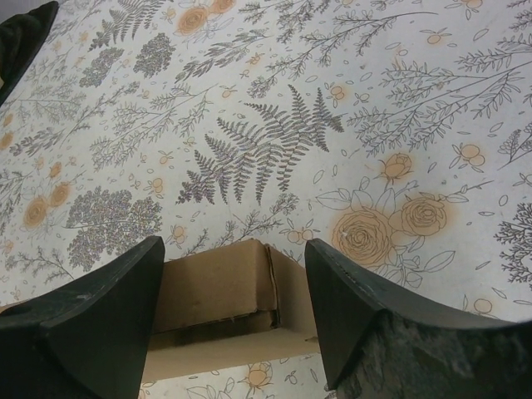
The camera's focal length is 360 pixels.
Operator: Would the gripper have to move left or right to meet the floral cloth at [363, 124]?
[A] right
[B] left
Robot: A
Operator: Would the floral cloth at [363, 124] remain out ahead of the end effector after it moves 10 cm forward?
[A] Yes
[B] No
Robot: A
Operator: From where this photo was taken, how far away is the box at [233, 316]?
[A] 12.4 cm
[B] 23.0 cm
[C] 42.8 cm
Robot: A
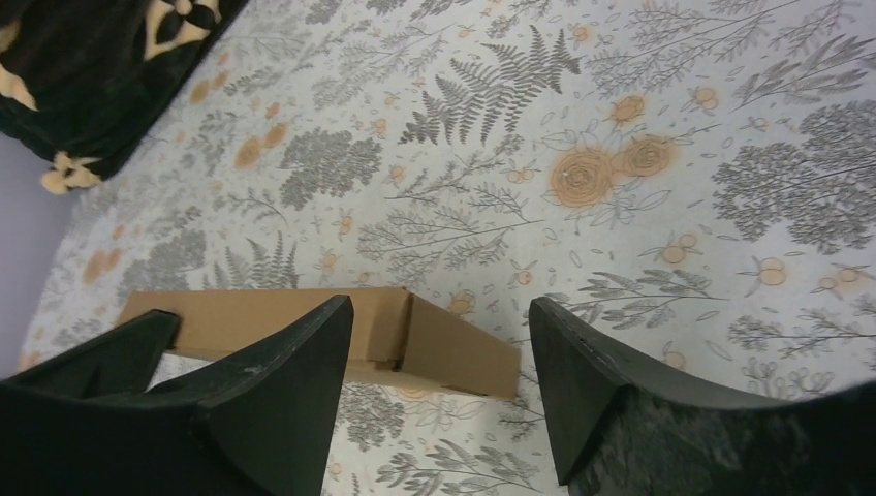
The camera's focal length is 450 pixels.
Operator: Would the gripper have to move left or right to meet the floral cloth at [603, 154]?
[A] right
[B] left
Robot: A
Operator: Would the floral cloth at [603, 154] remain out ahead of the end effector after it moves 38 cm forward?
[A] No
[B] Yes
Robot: A
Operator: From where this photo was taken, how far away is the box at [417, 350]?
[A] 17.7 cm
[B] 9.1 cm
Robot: A
